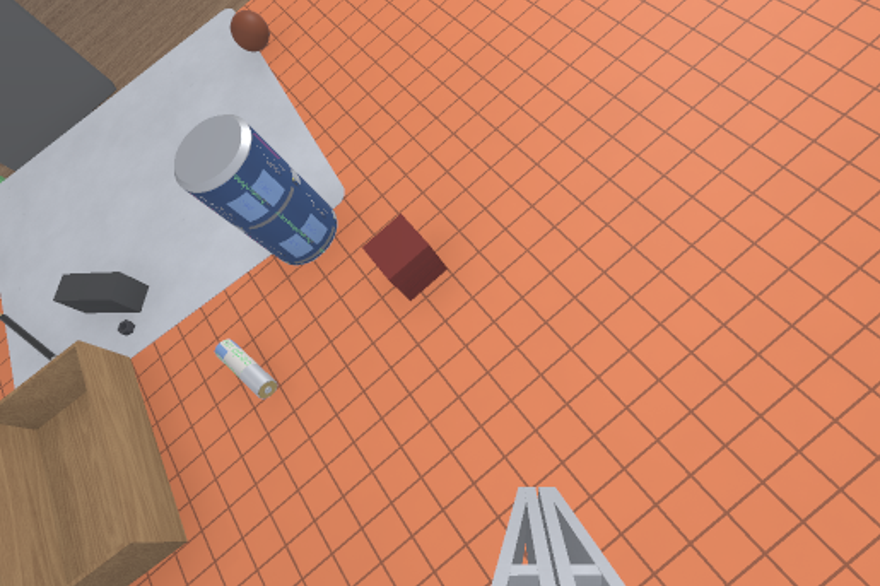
[INFO] the battery seen at (246, 369) left-right offset from the jaws: left by 202 millimeters
[INFO] fingertip offset to the block seen at (405, 257): left by 67 millimeters, up by 2 millimeters, forward by 308 millimeters
[INFO] vertical error from the gripper axis to the can seen at (253, 190), wrist view: up by 50 millimeters
[INFO] the can seen at (253, 190) side-to-side offset from the jaws: left by 176 millimeters
[INFO] lateral correction for point (718, 455): right
[INFO] point (404, 438) offset from the fingertips along pointing direction: 265 millimeters
[INFO] point (754, 166) height off gripper centerline, wrist view: up by 66 millimeters
[INFO] point (404, 438) side relative to gripper (left/right): left
